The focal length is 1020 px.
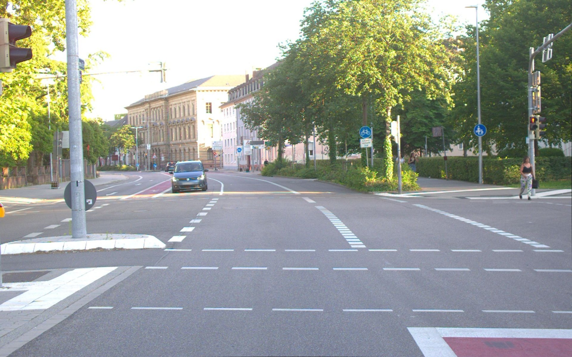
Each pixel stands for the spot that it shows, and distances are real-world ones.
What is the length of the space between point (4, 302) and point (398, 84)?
3506 cm

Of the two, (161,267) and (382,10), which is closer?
(161,267)

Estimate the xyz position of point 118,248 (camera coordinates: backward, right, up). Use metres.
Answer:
(-17.52, -2.84, -1.25)

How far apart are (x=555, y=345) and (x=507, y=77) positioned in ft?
134

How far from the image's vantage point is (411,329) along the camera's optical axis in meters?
9.23

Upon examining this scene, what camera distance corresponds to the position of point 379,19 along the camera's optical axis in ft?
141

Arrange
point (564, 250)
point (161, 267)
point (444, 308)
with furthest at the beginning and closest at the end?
1. point (564, 250)
2. point (161, 267)
3. point (444, 308)

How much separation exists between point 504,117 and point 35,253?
123 feet

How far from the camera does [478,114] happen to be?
2214 inches

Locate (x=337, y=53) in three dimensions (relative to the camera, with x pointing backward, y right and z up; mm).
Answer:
(-47451, 2483, 5629)

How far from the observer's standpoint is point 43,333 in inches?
349

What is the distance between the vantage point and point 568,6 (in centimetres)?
4795

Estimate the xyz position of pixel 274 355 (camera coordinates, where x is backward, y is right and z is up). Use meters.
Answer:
(-7.95, -0.08, -1.40)

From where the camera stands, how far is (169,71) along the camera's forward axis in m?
43.7

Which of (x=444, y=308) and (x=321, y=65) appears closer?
(x=444, y=308)

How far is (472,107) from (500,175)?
7220mm

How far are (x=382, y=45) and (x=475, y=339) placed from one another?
3525cm

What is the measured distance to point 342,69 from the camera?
51435 mm

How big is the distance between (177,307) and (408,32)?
36.1 m

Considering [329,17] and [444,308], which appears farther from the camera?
[329,17]

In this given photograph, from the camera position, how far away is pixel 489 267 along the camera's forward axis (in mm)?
14639

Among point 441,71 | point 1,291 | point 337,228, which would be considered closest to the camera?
point 1,291

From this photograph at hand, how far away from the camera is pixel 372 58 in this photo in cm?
4338
